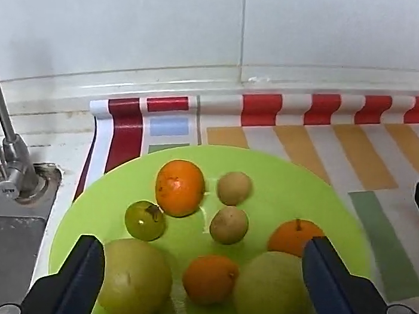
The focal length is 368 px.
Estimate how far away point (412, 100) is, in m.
0.381
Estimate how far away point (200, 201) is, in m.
0.280
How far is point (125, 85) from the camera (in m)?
0.378
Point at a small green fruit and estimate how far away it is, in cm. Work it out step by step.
Pixel: (144, 219)
Edge pixels: (124, 221), (166, 221)
Size in pixels = 166 - 124 = 42 px
True size ≈ 3.0 cm
Distance = focal length × true size / size in pixels = 368 × 3.0 / 42 = 26.3 cm
